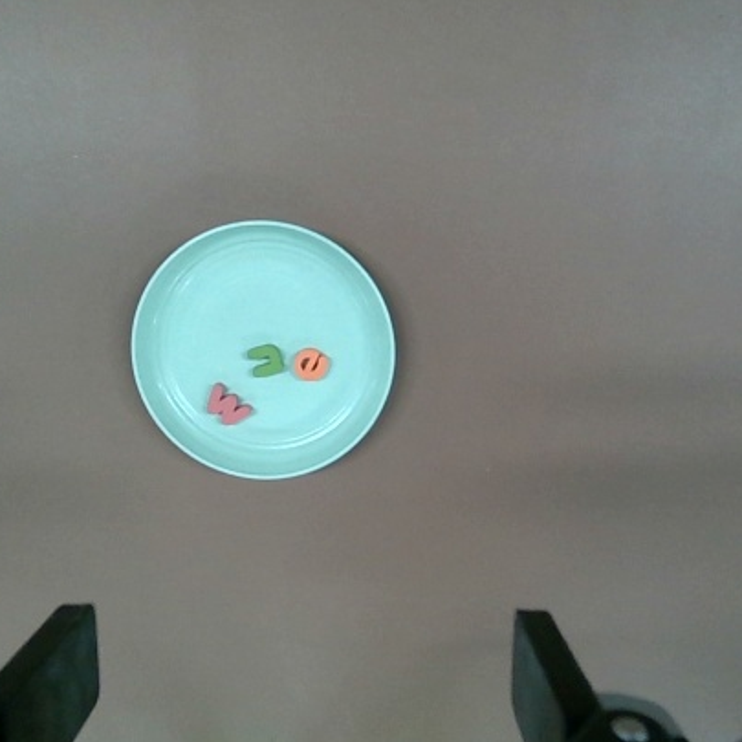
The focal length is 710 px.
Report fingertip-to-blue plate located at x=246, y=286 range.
Distance from the fingertips to the blue plate: 0.402 m.
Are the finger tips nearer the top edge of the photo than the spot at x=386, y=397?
No.
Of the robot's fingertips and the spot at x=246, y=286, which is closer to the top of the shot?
The spot at x=246, y=286 is nearer the top of the shot than the robot's fingertips.
